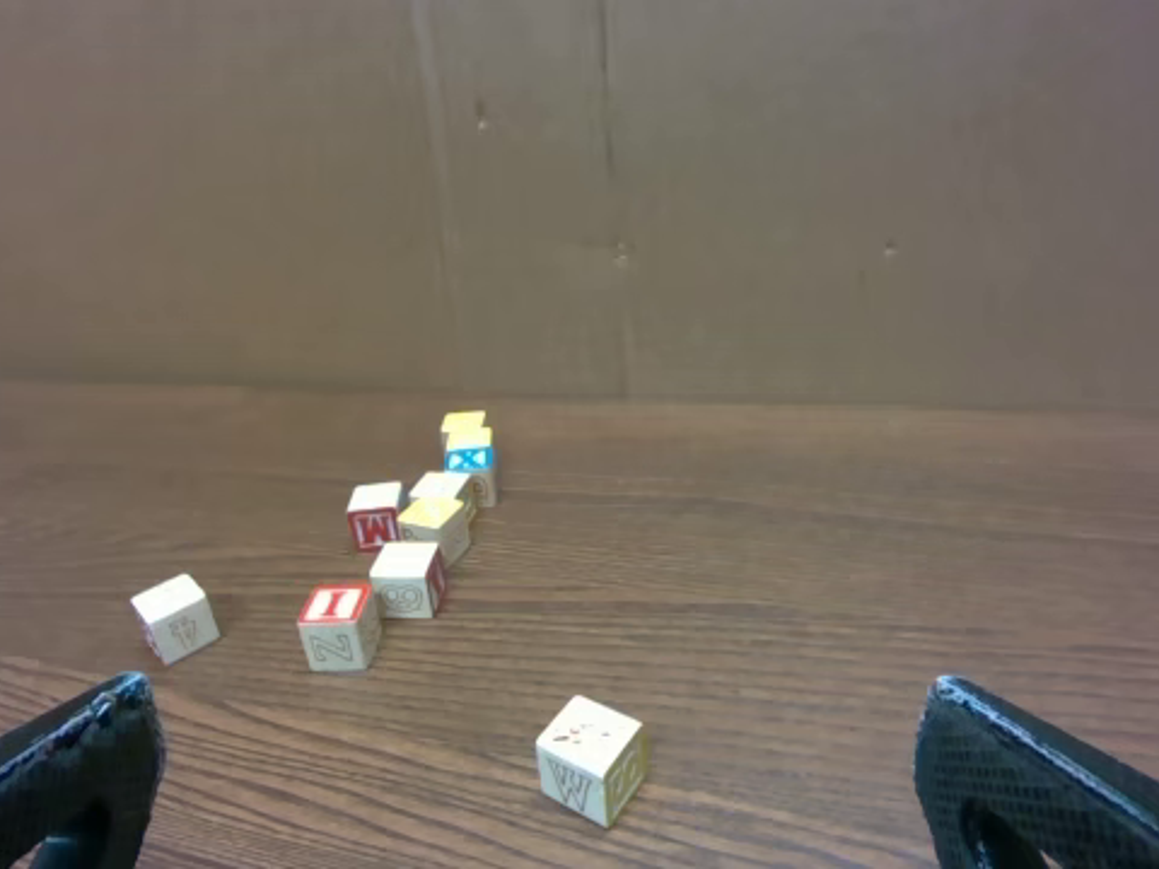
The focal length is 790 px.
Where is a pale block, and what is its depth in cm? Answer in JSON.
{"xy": [339, 614], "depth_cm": 37.6}
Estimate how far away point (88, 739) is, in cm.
8.0
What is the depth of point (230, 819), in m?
0.311
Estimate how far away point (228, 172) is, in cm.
69.8
